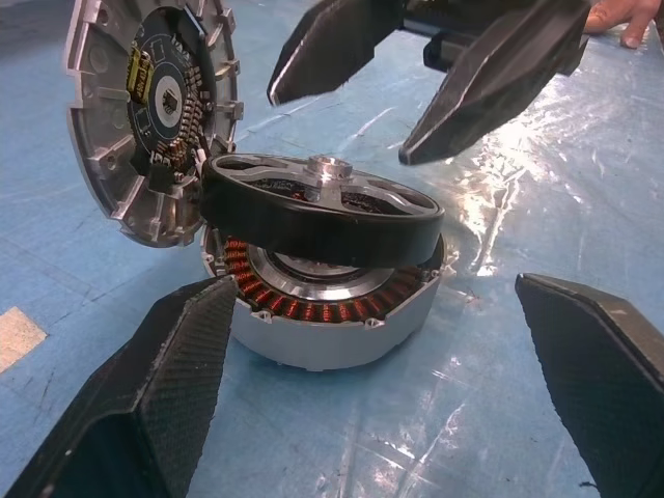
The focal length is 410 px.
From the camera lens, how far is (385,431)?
0.150m

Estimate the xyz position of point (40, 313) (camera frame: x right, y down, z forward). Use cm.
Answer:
(-12.2, 2.5, 17.2)

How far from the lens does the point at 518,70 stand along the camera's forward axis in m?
0.109

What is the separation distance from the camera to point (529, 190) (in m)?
0.272

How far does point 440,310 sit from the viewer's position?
7.61 inches

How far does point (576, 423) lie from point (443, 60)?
0.449 feet

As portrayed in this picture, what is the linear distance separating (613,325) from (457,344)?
114 mm

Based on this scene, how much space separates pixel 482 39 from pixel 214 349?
0.358 feet

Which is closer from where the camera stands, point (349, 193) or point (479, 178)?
point (349, 193)

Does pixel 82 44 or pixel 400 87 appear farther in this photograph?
pixel 400 87

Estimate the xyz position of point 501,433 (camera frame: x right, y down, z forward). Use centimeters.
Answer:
(6.4, 6.7, 15.2)

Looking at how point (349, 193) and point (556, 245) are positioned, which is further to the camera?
point (556, 245)

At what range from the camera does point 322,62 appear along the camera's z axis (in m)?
0.149

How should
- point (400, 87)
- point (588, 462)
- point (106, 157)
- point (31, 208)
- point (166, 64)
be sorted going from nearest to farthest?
point (588, 462)
point (106, 157)
point (166, 64)
point (31, 208)
point (400, 87)

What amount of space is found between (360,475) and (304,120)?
26.2cm

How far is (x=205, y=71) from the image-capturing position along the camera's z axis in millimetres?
142

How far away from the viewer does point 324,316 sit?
13.4 centimetres

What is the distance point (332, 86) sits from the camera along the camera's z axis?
0.158 metres

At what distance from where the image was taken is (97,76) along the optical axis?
0.305 ft

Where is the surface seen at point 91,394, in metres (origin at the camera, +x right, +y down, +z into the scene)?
(-0.035, 0.021, 0.060)

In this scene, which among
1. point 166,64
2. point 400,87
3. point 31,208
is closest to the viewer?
point 166,64

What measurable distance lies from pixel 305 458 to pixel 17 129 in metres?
0.303
